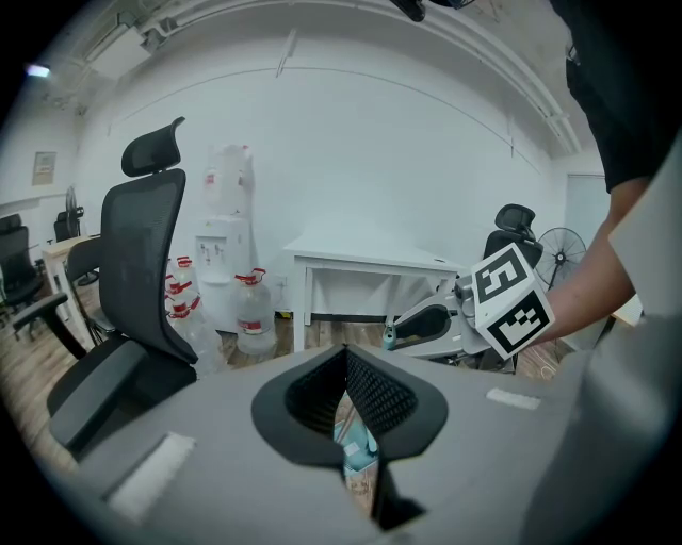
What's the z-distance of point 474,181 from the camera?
111.1 centimetres
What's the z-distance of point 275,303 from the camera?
131.4 centimetres
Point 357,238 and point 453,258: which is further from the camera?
point 453,258
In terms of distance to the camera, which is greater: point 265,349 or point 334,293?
point 334,293
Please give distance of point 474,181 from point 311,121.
146.3 centimetres
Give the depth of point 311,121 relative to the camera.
89.5 centimetres
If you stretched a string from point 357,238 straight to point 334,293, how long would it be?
49.0 centimetres
